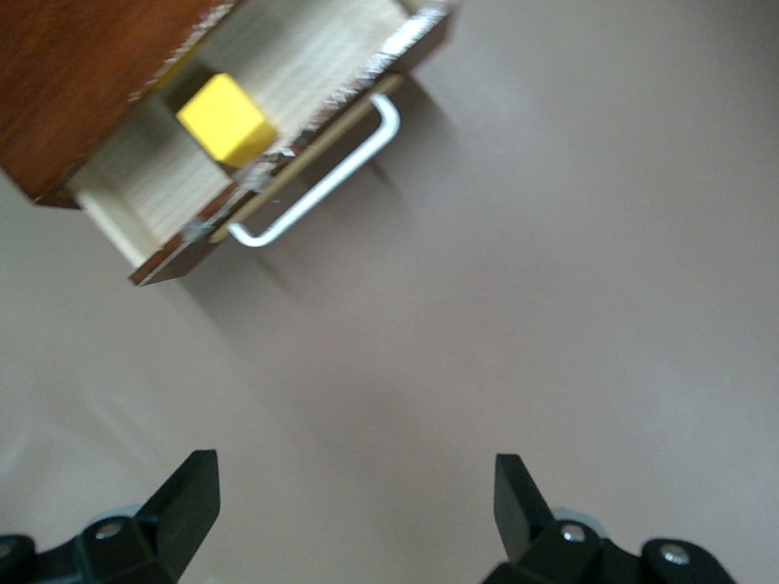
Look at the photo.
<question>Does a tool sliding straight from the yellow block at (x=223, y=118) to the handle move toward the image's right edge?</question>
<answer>yes</answer>
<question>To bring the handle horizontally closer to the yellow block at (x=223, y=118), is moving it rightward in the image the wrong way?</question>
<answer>yes</answer>
